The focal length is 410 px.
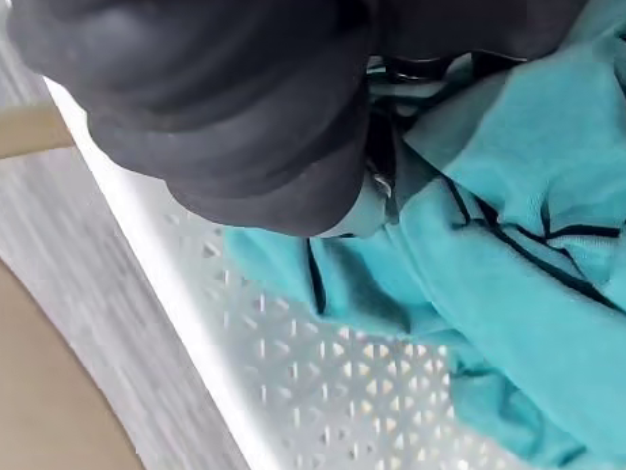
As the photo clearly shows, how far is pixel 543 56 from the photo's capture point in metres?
0.08

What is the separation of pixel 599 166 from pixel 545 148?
0.01 meters

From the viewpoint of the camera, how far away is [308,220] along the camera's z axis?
0.238 ft

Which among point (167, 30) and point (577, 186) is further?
point (577, 186)

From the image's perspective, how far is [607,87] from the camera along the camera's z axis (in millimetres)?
78

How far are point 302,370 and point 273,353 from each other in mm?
13

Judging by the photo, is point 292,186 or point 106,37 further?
point 292,186

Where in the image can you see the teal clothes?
(571, 272)

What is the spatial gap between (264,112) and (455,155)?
57 millimetres

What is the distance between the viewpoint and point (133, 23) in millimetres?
38

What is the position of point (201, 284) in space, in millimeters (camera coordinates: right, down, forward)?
(-32, 14, 120)

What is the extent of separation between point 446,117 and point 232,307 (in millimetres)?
79

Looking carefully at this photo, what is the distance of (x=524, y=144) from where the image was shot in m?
0.09

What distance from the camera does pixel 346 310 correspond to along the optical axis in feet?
0.40

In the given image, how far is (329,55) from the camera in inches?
2.09

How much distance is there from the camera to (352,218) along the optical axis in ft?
0.33

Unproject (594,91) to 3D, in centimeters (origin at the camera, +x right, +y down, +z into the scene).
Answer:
(5.4, -2.8, 7.9)

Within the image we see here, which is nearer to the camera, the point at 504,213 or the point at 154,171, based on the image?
the point at 154,171
